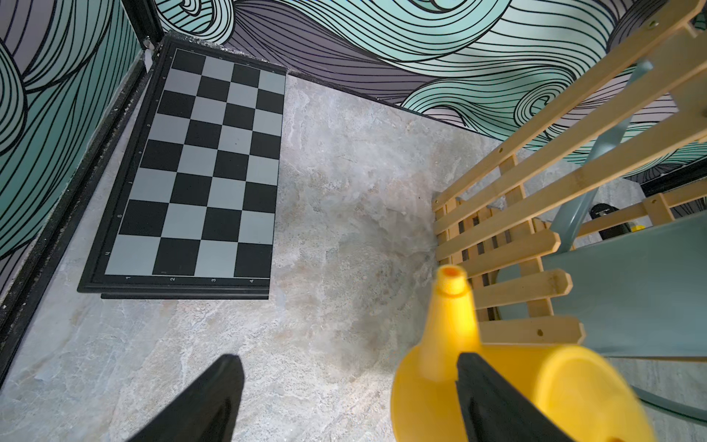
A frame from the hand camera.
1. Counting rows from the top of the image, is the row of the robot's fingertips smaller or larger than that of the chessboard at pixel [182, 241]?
The row number is larger for the robot's fingertips.
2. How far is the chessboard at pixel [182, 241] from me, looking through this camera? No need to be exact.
It's roughly 251 mm from the lens.
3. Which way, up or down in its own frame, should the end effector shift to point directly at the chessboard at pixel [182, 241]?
It's down.
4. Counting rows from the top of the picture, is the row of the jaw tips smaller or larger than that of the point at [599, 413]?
The row number is smaller for the jaw tips.
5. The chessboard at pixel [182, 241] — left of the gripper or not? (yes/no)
yes
